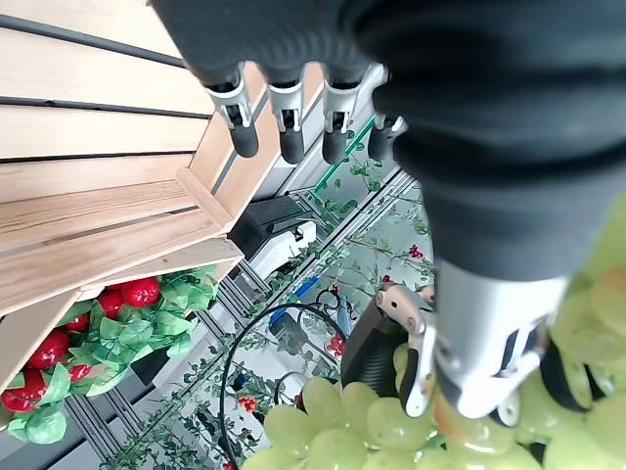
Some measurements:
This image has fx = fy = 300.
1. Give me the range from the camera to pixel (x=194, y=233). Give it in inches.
The depth is 15.3 in.
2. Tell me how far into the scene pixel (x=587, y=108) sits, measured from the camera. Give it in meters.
About 0.042 m.
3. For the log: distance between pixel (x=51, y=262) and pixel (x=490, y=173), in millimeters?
They're about 331 mm apart.
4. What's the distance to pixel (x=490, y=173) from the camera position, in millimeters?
Estimated at 49 mm.
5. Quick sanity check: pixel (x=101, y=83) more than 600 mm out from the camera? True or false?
False.
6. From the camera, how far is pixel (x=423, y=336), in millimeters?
Pixel (x=423, y=336) sits about 174 mm away.
